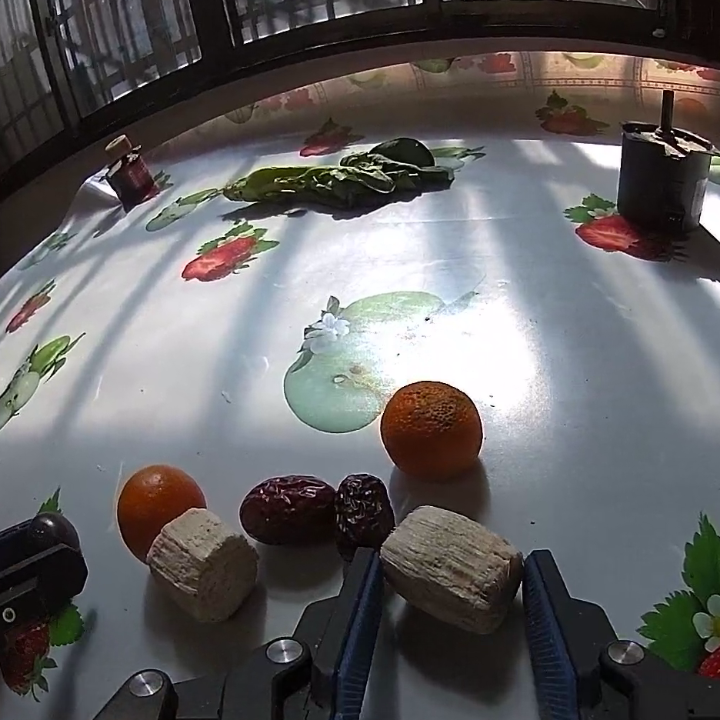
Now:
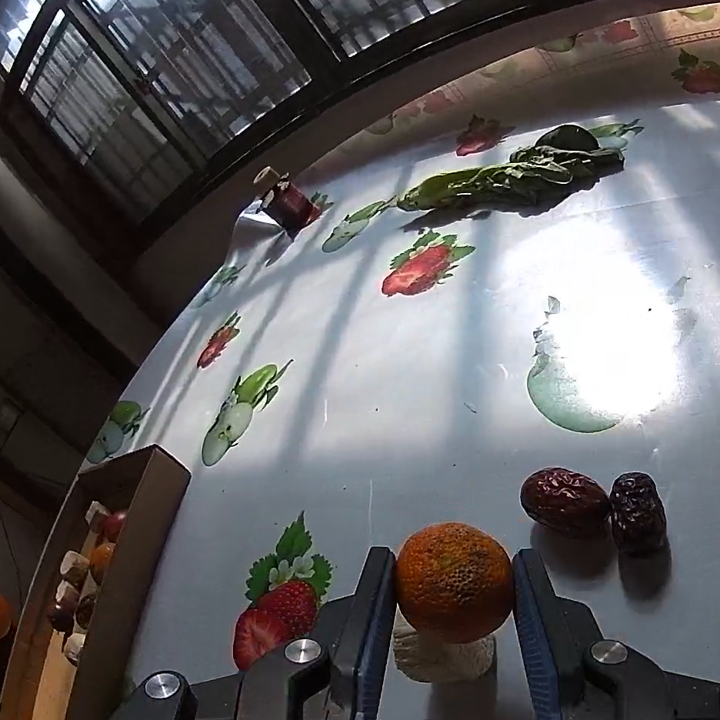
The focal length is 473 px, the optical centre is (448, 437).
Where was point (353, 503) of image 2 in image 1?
[102, 483]
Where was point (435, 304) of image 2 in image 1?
[224, 292]
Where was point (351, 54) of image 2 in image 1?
[246, 40]
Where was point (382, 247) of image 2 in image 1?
[199, 232]
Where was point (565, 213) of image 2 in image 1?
[375, 220]
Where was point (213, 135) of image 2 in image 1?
[93, 95]
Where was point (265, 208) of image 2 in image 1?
[108, 177]
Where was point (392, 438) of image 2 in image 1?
[149, 421]
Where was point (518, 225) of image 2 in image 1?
[327, 227]
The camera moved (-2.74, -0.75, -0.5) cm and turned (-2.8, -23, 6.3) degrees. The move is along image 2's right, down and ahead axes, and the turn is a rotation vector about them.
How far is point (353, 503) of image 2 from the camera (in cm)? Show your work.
Match in image 1: (102, 483)
Lens distortion: too large to triangulate
Depth by eye: about 21.7 cm
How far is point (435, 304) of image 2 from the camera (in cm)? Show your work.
Match in image 1: (224, 292)
Lens distortion: too large to triangulate
Depth by eye: about 28.4 cm
